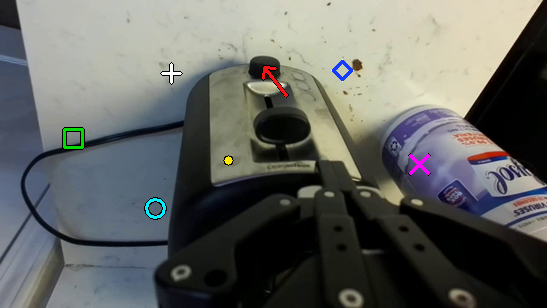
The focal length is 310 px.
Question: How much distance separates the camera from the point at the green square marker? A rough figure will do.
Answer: 34 cm

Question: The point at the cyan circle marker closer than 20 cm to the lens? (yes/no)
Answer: No

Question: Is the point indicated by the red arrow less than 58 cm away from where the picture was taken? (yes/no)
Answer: Yes

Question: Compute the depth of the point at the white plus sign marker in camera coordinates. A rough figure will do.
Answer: 31 cm

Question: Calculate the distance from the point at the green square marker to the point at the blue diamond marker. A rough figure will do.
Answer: 30 cm

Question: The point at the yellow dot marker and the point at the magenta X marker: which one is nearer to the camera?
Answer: The point at the yellow dot marker

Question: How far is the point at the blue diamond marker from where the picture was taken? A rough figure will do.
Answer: 34 cm

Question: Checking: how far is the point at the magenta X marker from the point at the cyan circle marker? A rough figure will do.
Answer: 33 cm

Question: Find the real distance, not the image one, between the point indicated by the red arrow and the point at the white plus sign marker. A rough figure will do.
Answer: 10 cm

